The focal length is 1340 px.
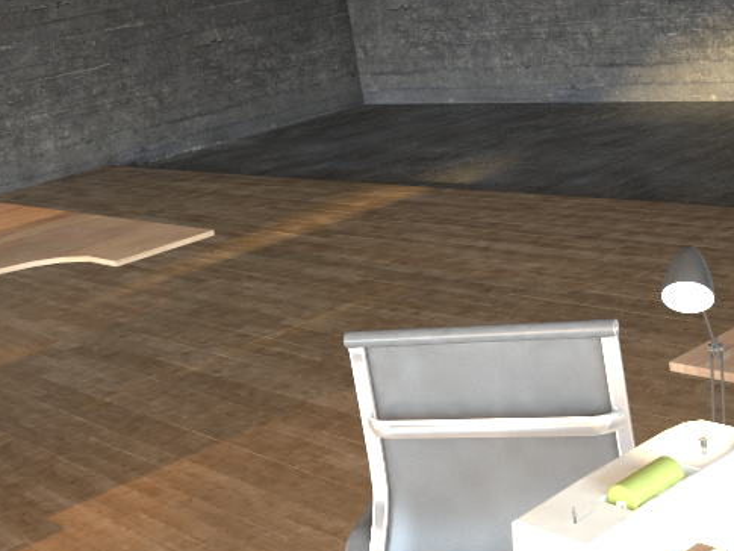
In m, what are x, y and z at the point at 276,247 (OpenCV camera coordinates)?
(-0.51, -0.16, 7.48)

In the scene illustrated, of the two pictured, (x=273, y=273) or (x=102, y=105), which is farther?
(x=102, y=105)

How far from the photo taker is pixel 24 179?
37.2 ft

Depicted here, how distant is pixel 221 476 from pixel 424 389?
7.78 feet

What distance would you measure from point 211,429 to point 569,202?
3.13 meters

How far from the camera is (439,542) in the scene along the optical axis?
2205 mm

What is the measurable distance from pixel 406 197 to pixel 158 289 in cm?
187

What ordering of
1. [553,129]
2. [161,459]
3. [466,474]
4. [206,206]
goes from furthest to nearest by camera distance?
[553,129], [206,206], [161,459], [466,474]

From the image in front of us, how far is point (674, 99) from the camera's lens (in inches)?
411

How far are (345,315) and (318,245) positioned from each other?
1449mm

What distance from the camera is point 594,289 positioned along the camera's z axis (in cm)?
567

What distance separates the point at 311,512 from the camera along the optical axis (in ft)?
13.2

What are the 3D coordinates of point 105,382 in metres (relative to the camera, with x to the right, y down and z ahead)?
(-1.08, 0.43, 5.61)

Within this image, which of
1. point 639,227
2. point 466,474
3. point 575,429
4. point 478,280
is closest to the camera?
point 575,429

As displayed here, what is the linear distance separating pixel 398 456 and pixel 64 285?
5541mm

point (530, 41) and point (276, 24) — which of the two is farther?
point (276, 24)

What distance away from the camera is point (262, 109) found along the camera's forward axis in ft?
41.8

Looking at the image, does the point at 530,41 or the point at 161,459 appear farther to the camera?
the point at 530,41

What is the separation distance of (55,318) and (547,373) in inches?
199

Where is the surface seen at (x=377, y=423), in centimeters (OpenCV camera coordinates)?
(2, 23, 217)

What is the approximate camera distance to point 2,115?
1114 cm

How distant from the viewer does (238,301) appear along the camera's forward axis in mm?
6482

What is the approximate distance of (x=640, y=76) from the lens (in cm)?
1063
